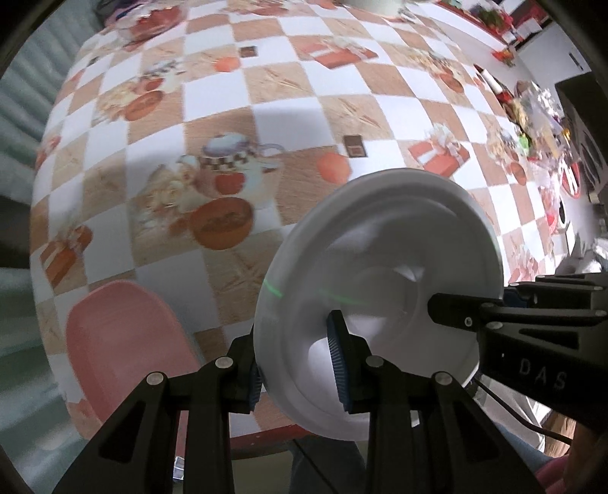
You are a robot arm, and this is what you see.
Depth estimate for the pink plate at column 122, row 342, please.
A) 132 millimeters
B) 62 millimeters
A
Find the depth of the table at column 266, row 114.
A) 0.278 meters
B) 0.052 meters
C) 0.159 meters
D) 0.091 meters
C
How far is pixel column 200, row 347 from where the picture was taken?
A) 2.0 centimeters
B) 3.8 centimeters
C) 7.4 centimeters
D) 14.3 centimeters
D
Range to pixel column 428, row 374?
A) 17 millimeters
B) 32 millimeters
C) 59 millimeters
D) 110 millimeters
D
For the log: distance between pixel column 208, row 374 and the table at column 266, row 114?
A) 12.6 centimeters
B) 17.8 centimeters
B
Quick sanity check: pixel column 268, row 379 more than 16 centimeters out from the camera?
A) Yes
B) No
B
